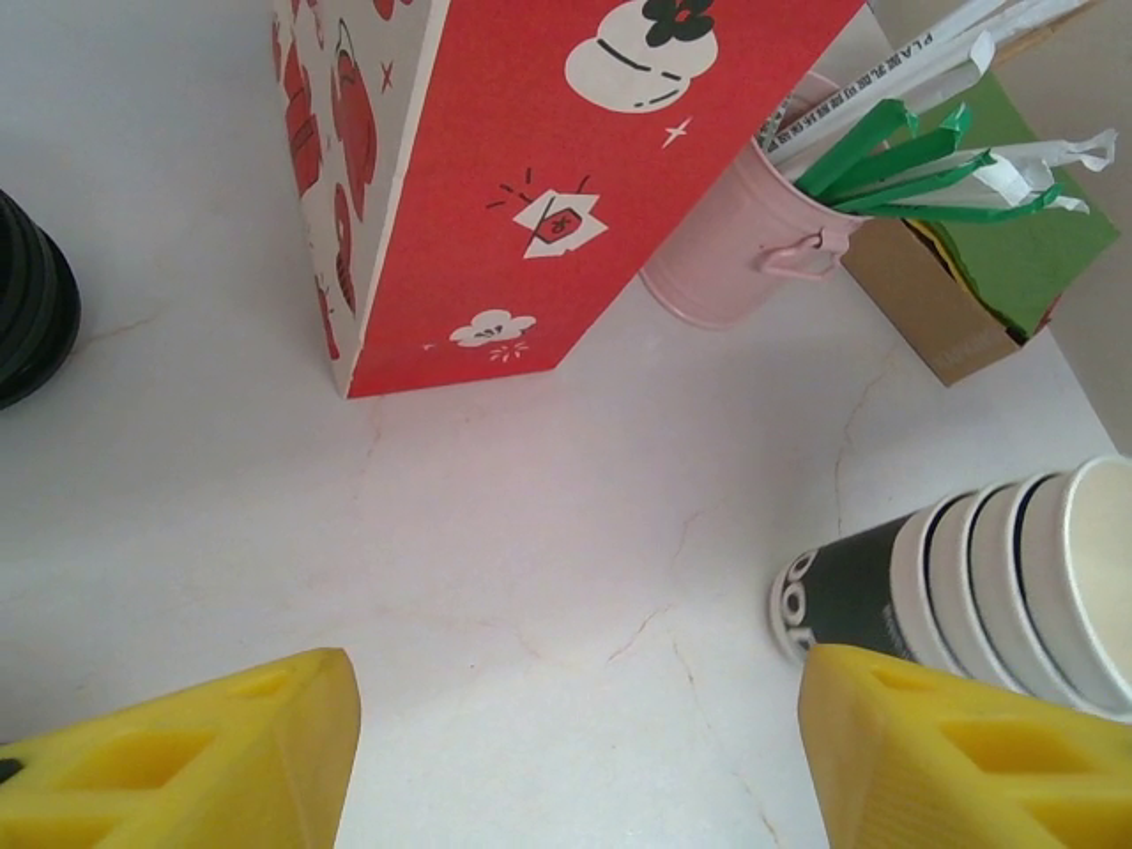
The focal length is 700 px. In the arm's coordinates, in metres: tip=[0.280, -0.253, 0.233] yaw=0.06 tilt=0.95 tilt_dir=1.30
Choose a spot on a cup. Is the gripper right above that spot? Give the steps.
Cup: at (1074, 529)
Where the gripper would land: (357, 721)
Gap right in the picture: about 0.209 m
Gap up in the picture: about 0.056 m
Picture right, in the arm's axes = (cos(yaw), sin(yaw)) = (cos(0.06), sin(0.06)) = (0.998, 0.060)
Picture up, in the arm's axes = (-sin(yaw), cos(yaw)) = (-0.060, 0.998)
Move = gap right * picture right + gap up * picture up = 0.209 * (0.998, 0.060) + 0.056 * (-0.060, 0.998) = (0.205, 0.068) m
Goal = tip + move = (0.280, -0.253) + (0.205, 0.068) = (0.485, -0.185) m
Distance to move = sqrt(0.205^2 + 0.068^2) = 0.216 m
Lined up (within 0.02 m)? 0.216 >= 0.02, so no
